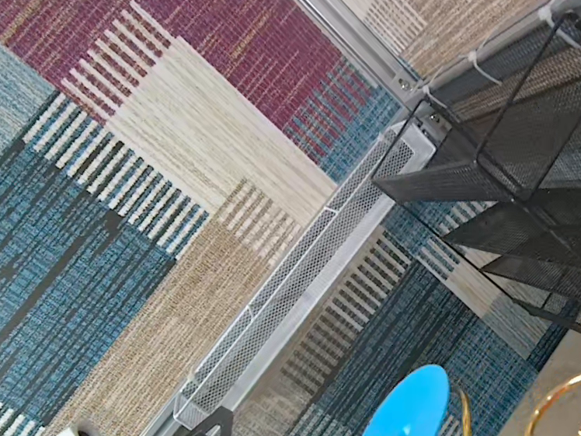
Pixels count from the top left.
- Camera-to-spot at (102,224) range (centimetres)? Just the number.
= 74.0
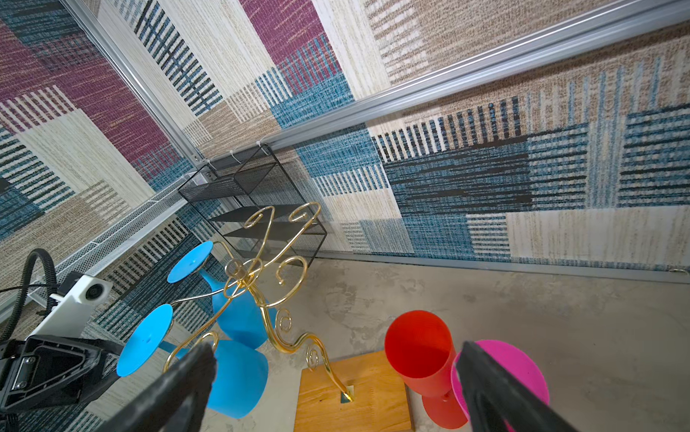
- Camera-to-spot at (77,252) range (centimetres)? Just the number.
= 61.0
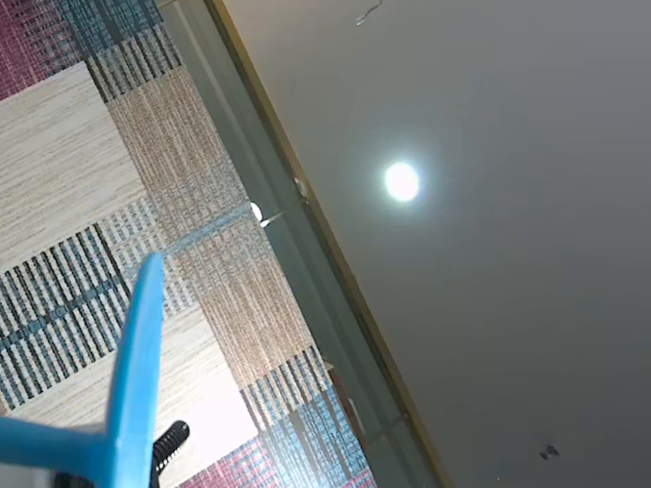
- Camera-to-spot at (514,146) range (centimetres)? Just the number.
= 207.8
